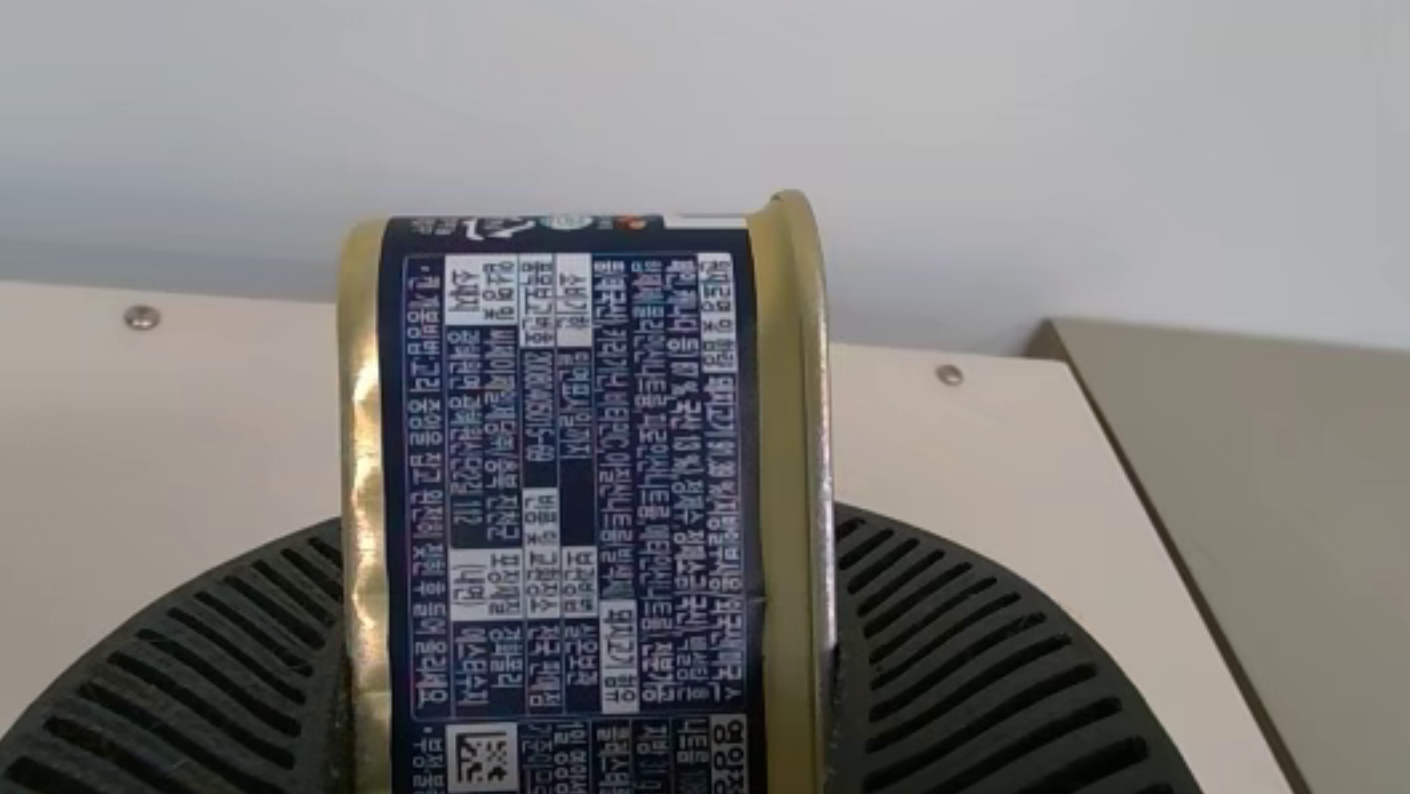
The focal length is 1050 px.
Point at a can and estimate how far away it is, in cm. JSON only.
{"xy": [590, 592], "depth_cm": 9.3}
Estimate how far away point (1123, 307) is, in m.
0.638
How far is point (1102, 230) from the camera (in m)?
0.591
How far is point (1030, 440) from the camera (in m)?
0.539
